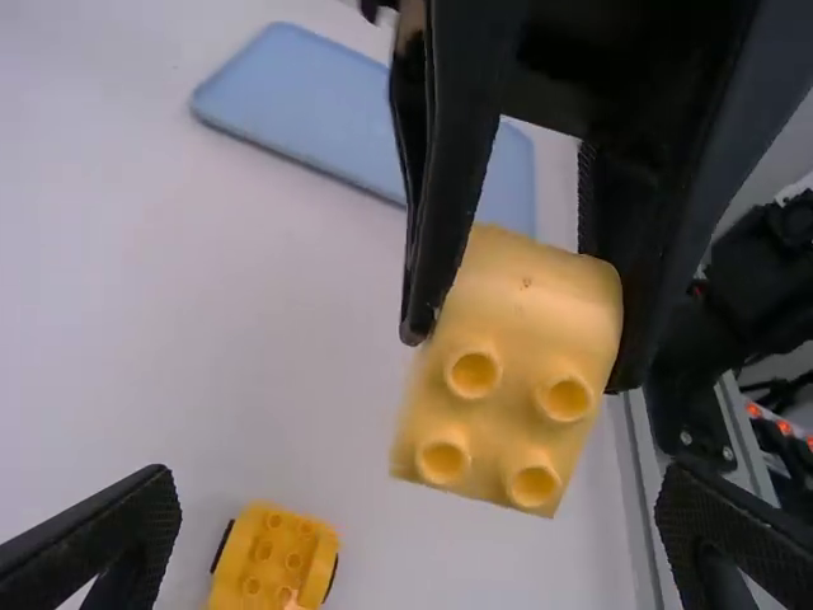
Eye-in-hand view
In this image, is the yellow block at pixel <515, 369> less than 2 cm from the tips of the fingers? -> No.
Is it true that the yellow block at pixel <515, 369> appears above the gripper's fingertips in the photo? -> Yes.
